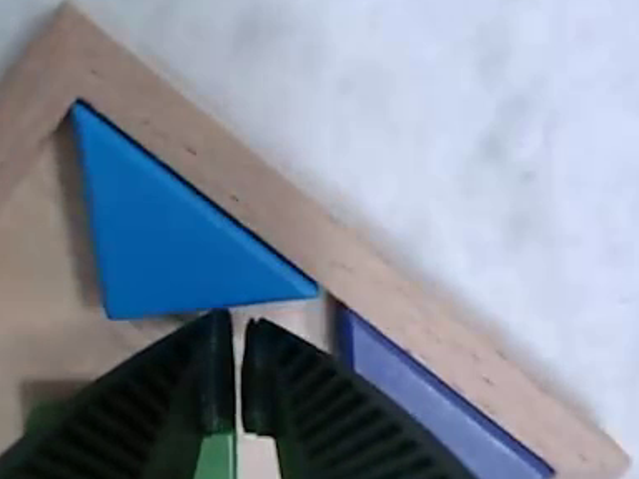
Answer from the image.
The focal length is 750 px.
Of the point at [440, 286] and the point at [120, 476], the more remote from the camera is the point at [440, 286].
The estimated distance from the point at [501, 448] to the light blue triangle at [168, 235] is 6.6 cm.
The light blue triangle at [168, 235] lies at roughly 11.3 cm from the camera.
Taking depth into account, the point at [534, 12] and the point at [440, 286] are 4.6 cm apart.
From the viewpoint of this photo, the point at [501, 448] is 12.9 cm away.
